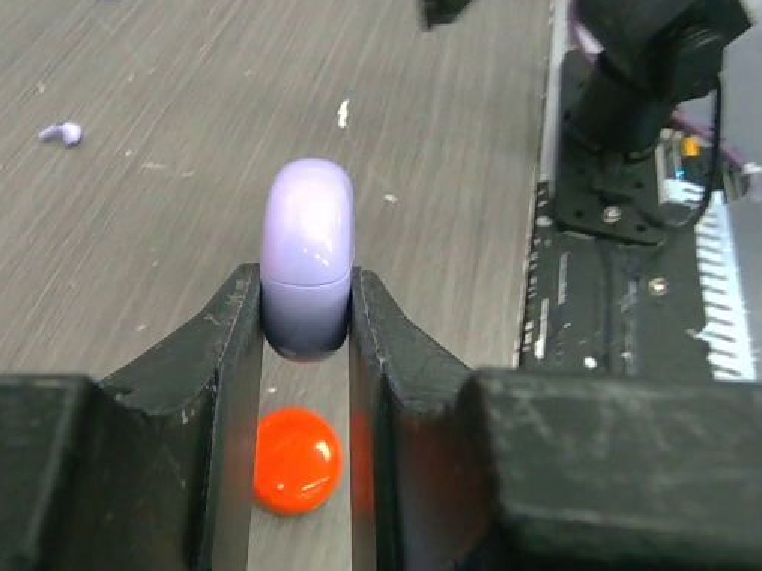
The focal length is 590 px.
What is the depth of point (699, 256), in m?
0.38
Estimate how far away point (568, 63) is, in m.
0.50
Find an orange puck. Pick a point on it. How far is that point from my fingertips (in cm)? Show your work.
Where the fingertips would meet: pixel (299, 279), depth ≈ 14.9 cm
Orange puck: pixel (296, 447), depth ≈ 28.5 cm
Forward = object depth − fingertip depth = 28.5 − 14.9 = 13.6 cm
Right of the fingertips ≈ -0.3 cm
Down from the fingertips ≈ 9.7 cm
Straight-line distance = √(forward² + right² + down²) = √(13.6² + (-0.3)² + 9.7²) = 16.7 cm
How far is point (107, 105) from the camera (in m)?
0.47
